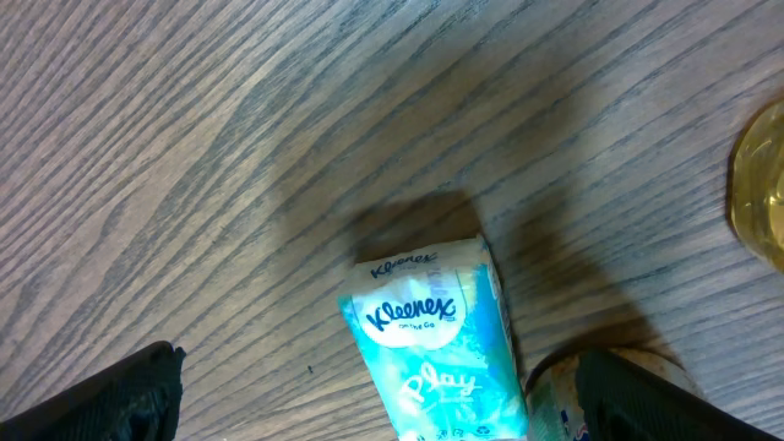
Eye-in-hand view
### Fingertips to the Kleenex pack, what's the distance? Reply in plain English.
Distance from the claw tips to the Kleenex pack is estimated at 3.6 centimeters.

